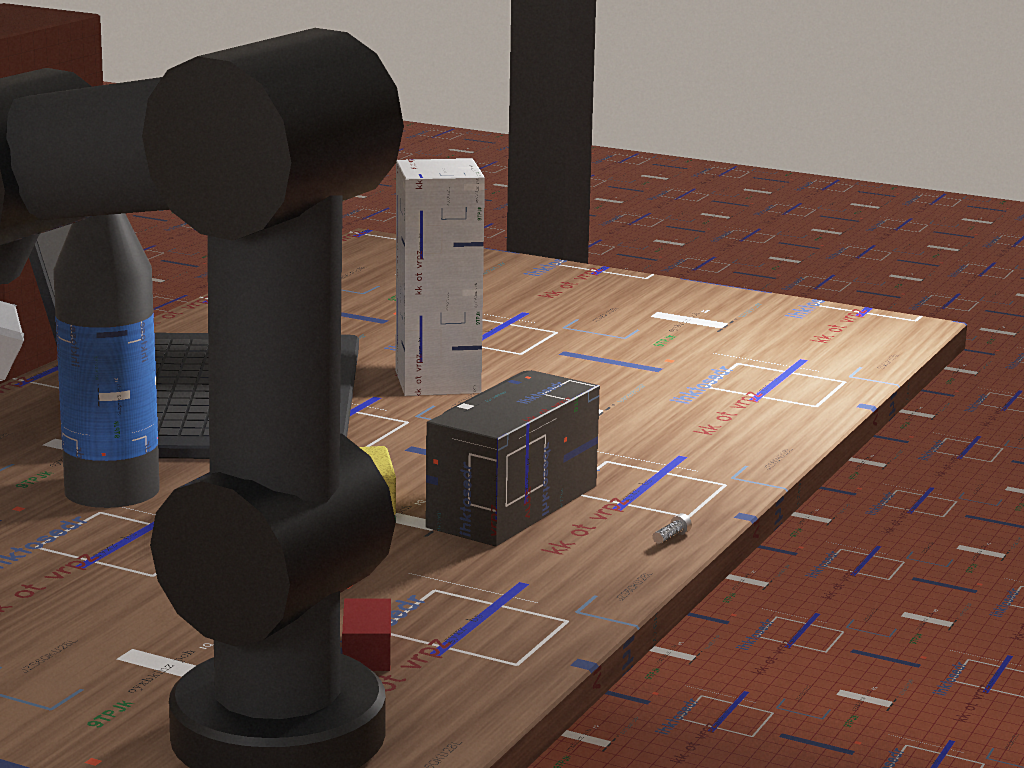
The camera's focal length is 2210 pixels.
(1) Where along the depth axis is the block at (368, 632), counting from the camera? Give it in centimeters. Round it. Leave out the unit.
Solution: 149
(2) Where along the depth axis is the bottle at (106, 364), counting from the camera? Give it in centimeters. Round it. Leave out the unit.
Solution: 172
(3) Where along the depth axis is the bolt at (673, 528), counting from the camera? Give it in centimeters. Round it. Leave out the unit.
Solution: 171
